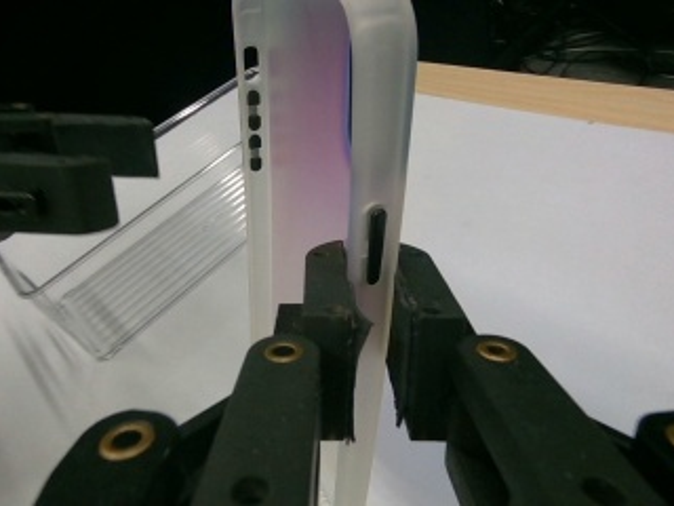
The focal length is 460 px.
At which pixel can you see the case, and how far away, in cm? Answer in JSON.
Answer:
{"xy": [375, 159], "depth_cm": 7.4}

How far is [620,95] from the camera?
405 millimetres

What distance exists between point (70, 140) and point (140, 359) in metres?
0.16

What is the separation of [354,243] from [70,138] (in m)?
0.15

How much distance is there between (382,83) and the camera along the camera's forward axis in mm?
69

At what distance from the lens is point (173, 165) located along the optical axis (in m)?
0.46

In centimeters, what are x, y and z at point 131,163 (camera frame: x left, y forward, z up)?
(8.1, 17.9, 3.6)

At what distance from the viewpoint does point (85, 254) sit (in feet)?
1.25

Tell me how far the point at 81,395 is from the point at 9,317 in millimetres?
125

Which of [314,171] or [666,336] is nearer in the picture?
[314,171]

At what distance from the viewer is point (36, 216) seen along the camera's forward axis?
14.1 cm

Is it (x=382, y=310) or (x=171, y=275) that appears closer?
(x=382, y=310)

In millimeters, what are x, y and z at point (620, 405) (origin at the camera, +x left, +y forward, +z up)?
(-128, 209, -69)

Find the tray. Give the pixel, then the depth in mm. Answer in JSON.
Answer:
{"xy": [133, 264], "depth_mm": 362}

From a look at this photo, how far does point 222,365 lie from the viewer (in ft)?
0.90

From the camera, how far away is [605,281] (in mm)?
256

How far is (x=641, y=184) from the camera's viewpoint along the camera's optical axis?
0.983ft

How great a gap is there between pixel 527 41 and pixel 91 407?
5.953 ft

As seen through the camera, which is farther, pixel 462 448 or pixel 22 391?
pixel 22 391
